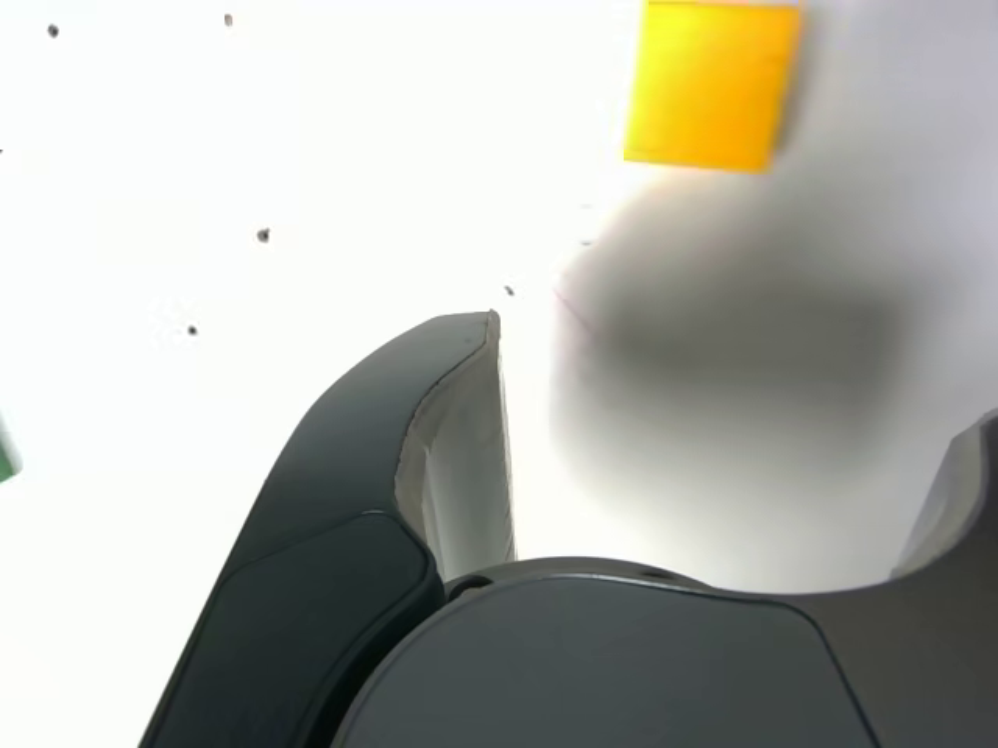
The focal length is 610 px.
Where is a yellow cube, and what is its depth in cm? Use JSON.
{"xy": [713, 83], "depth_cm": 16.5}
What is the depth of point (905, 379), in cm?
21.3
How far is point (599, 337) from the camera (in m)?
0.230
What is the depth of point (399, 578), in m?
0.067
